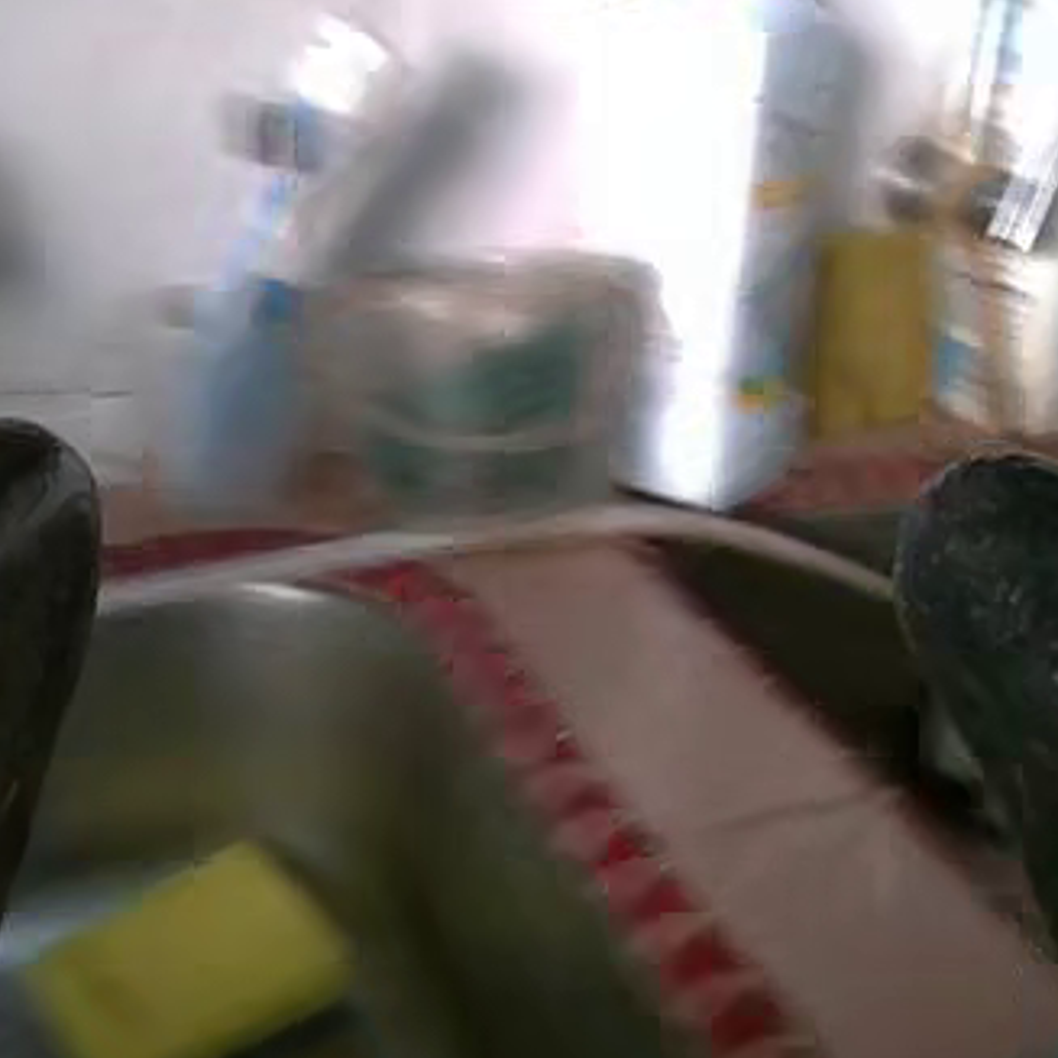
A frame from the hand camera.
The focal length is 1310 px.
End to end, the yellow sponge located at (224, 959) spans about 96 mm.
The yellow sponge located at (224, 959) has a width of 66 mm.
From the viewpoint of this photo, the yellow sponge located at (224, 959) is 453 mm away.
